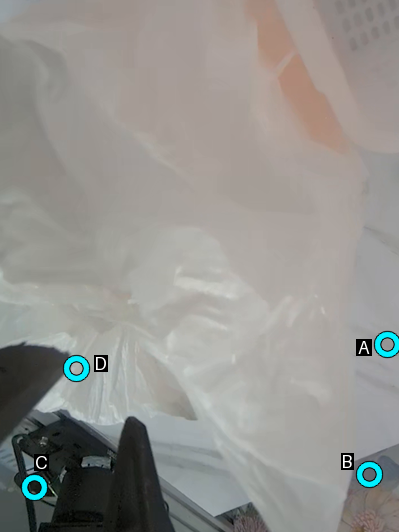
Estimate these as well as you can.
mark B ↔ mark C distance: 49cm
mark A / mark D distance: 41cm
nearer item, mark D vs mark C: Mark D
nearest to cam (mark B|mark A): Mark A
